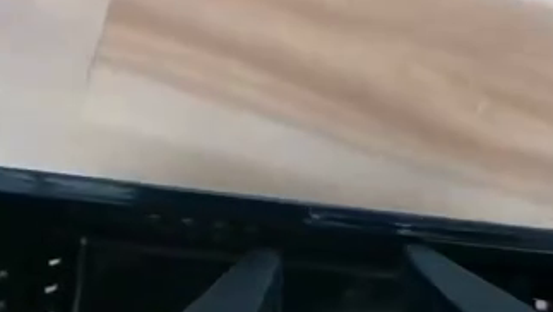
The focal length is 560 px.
Checking: how far is pixel (356, 114) from pixel (142, 36) in millimetres?
69 millimetres.
Say the depth of pixel (356, 114). I need it in millimetres.
175 millimetres.
What's the depth of pixel (380, 191) in this frame in millimetres?
173 millimetres.
Estimate how far from the lens pixel (142, 36) is. I need it in millimetres.
168 millimetres.
